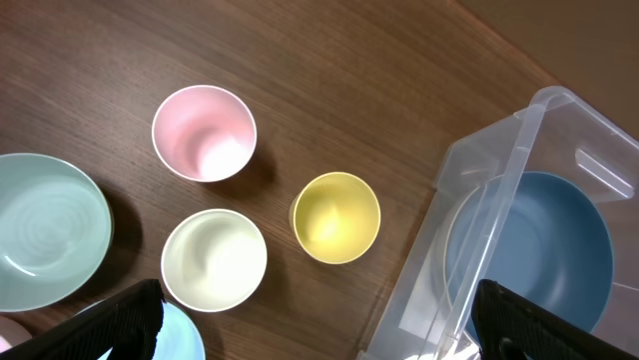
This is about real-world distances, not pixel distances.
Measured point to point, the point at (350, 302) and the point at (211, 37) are 32.3 cm apart.
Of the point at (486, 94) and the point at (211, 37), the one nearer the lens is the point at (211, 37).
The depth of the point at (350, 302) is 35.4 cm.
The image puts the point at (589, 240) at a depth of 36.9 cm.
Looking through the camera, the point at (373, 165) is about 37.7 cm away.
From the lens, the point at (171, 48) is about 33.2 cm away.
